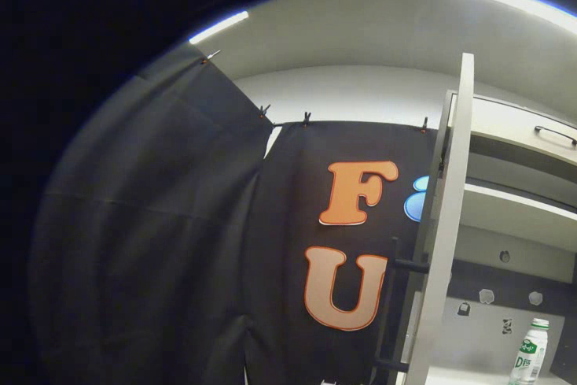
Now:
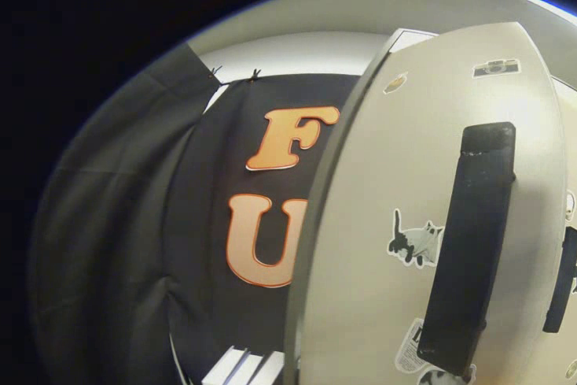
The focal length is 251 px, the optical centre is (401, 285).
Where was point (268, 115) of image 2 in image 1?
[331, 167]
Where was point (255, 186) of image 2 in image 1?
[329, 240]
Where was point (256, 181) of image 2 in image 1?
[330, 235]
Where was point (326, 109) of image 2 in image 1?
[385, 163]
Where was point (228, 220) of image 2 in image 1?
[305, 269]
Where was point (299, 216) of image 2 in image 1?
[374, 269]
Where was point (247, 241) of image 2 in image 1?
[324, 289]
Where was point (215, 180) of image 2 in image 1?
[287, 229]
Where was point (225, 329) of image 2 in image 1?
[302, 364]
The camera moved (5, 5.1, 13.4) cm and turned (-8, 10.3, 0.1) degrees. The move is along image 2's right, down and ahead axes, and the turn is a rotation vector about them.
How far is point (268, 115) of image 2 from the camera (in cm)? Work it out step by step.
Match in image 1: (331, 167)
Lens distortion: too large to triangulate
Depth ≈ 62.3 cm
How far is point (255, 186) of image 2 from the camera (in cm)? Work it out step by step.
Match in image 1: (329, 240)
Lens distortion: too large to triangulate
Depth ≈ 63.9 cm
